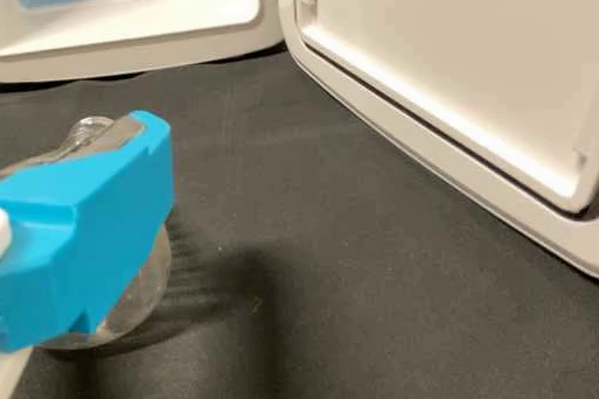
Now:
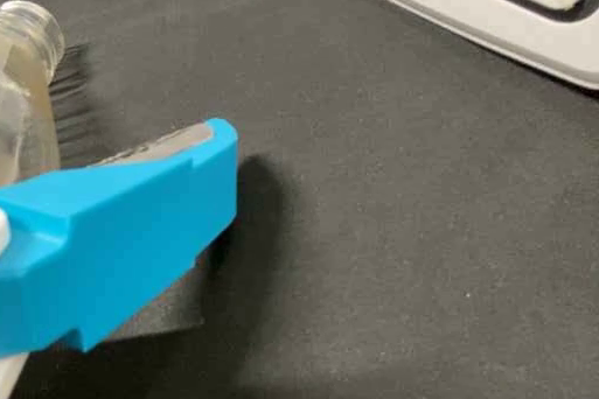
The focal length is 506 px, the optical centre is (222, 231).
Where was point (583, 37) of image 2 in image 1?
[586, 235]
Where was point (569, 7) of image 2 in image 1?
[576, 211]
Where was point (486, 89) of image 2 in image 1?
[500, 258]
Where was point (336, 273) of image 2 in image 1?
out of view
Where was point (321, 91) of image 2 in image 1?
[354, 236]
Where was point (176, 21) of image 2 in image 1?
[226, 147]
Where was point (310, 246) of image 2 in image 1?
[341, 386]
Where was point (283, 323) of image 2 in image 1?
out of view
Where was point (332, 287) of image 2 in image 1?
out of view
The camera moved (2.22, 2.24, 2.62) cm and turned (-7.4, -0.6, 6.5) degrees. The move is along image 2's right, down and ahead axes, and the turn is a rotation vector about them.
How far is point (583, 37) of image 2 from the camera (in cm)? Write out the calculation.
In image 1: (586, 235)
Lens distortion: small
Corrected for the turn = (586, 235) rotated by (7.4, 0.6, -6.5) degrees = (593, 127)
Parallax in y = 127 - 37 = 90 px
Pixels from centre = 127 - 231 = -104 px
Depth = (focal length · move down - pixels from centre · move ahead) / parallax = (506 · 2.24 - (-104) · 2.62) / 90 = (1133.44 - (-272.48)) / 90 = 1405.92 / 90 = 15.6 cm
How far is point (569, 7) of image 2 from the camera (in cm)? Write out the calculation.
In image 1: (576, 211)
Lens distortion: small
Corrected for the turn = (576, 211) rotated by (7.4, 0.6, -6.5) degrees = (582, 103)
Parallax in y = 103 - 7 = 96 px
Pixels from centre = 103 - 231 = -128 px
Depth = (focal length · move down - pixels from centre · move ahead) / parallax = (506 · 2.24 - (-128) · 2.62) / 96 = (1133.44 - (-335.36)) / 96 = 1468.8 / 96 = 15.3 cm
